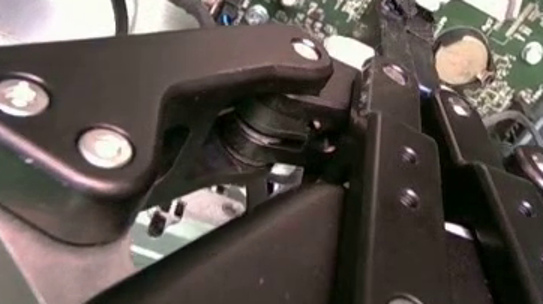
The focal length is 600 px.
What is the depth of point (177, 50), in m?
0.095
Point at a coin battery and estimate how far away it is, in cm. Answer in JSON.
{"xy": [458, 56], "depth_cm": 21.2}
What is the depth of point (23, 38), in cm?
22.5
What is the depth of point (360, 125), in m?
0.103
